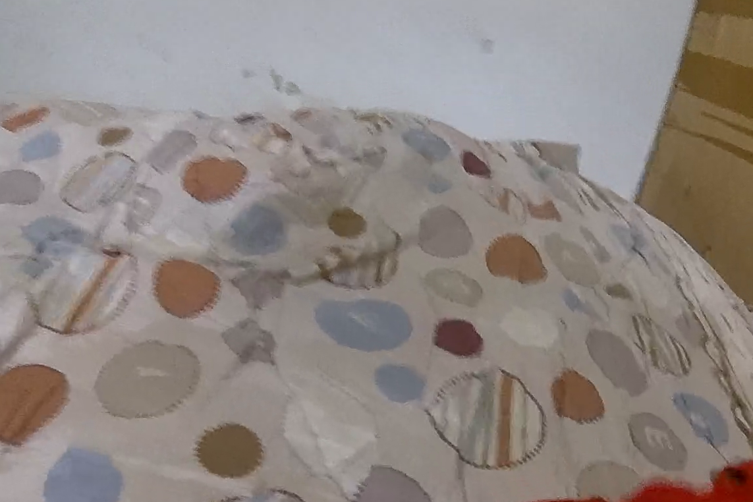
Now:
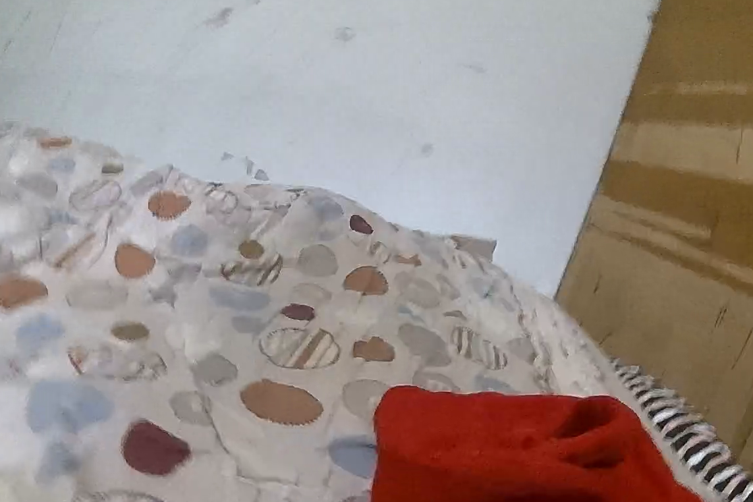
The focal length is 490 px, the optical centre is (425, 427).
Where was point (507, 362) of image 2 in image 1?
[689, 359]
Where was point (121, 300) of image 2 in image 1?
[190, 377]
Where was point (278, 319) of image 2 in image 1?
[437, 360]
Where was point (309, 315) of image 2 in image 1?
[474, 341]
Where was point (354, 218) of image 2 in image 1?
[465, 155]
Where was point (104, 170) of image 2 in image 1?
[103, 140]
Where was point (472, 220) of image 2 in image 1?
[543, 119]
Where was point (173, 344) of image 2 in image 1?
[308, 458]
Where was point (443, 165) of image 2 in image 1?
[506, 60]
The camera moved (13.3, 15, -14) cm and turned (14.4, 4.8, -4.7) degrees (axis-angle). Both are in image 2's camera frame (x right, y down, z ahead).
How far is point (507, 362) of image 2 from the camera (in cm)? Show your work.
Same point in image 1: (689, 359)
Lens distortion: too large to triangulate
Depth ~ 62.2 cm
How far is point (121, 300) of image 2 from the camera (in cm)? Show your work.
Same point in image 1: (190, 377)
Lens distortion: too large to triangulate
Depth ~ 40.9 cm
